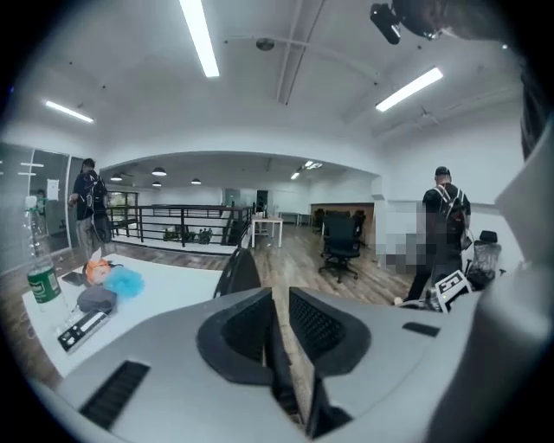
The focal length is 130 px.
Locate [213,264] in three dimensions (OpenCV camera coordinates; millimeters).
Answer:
(-1212, 760, 2219)

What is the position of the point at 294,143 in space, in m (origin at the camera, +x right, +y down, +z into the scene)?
(0.345, -1.760, 2.600)

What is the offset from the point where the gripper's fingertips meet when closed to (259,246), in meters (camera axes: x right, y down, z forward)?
(-0.547, 0.573, 3.413)

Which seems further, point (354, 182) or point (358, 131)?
point (354, 182)

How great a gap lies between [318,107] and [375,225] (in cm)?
353.0

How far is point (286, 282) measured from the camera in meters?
1.827

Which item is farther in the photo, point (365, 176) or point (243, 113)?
point (365, 176)

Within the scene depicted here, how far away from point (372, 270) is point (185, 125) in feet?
16.848

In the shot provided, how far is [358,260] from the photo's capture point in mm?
2734

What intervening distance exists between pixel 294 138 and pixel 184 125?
2585 millimetres

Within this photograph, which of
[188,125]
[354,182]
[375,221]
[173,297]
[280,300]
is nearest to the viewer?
[173,297]

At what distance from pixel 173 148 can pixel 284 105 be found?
2.730 meters

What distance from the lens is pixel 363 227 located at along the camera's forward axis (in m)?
4.004

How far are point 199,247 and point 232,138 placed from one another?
2560 mm

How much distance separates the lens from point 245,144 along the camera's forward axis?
8.183 feet

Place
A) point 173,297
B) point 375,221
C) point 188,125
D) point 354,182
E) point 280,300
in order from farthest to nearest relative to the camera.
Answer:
point 354,182 → point 375,221 → point 188,125 → point 280,300 → point 173,297

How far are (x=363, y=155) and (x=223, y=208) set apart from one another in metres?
3.626

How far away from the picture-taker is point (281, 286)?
171.1 centimetres

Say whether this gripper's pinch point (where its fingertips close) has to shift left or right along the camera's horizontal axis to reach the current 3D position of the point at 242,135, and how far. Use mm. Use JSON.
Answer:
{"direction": "left", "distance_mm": 784}

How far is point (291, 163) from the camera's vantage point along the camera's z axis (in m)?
5.011

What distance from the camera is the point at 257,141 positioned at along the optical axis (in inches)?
98.96

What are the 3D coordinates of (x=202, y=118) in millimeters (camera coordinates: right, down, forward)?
(-1740, -2390, 2240)

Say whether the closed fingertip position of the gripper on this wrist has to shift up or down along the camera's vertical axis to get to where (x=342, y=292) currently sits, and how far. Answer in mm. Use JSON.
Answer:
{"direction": "down", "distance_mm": 905}

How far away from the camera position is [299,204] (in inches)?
217.15

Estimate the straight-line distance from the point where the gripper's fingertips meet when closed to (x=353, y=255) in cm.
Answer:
209.7

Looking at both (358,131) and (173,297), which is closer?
(173,297)

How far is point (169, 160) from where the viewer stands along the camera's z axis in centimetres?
414.5
